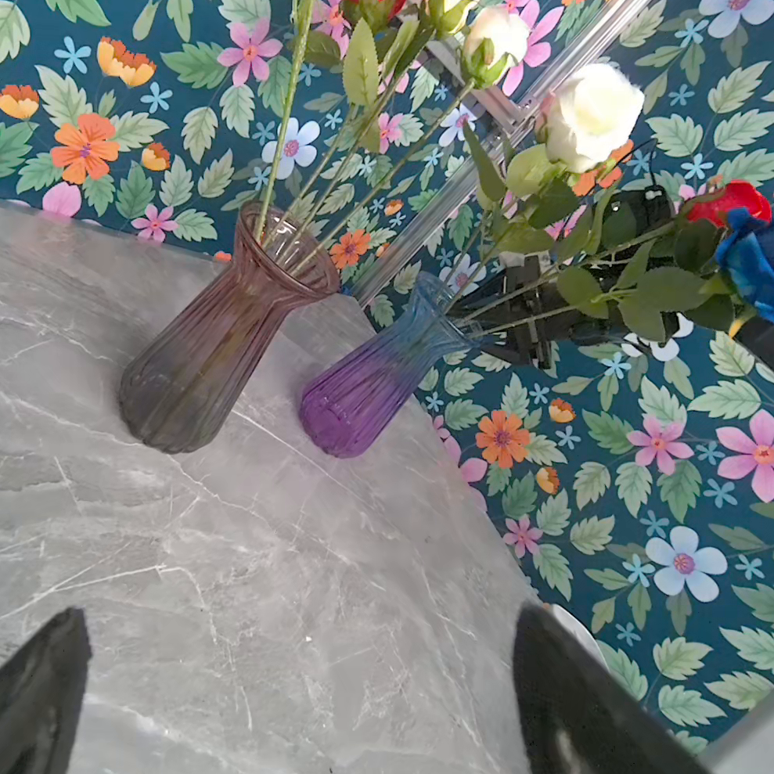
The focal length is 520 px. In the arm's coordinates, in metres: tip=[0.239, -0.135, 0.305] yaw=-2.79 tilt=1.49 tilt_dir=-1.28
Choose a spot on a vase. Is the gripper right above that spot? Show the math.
Vase: pixel (182, 383)
Spot straight below the gripper: below the picture
Offset right in the picture ≈ 0.017 m
Offset up in the picture ≈ 0.308 m
Picture right, in the arm's axes = (cos(yaw), sin(yaw)) = (cos(-2.79), sin(-2.79)) = (-0.939, -0.344)
Picture up, in the arm's axes = (-sin(yaw), cos(yaw)) = (0.344, -0.939)
Move = offset right × picture right + offset up × picture up = 0.017 × (-0.939, -0.344) + 0.308 × (0.344, -0.939) = (0.090, -0.295) m
Goal = tip + move = (0.239, -0.135) + (0.090, -0.295) = (0.329, -0.430) m
Length of the move = √(0.090² + (-0.295)²) = 0.308 m
Lined up (within 0.02 m)? 0.308 ≥ 0.02, so no
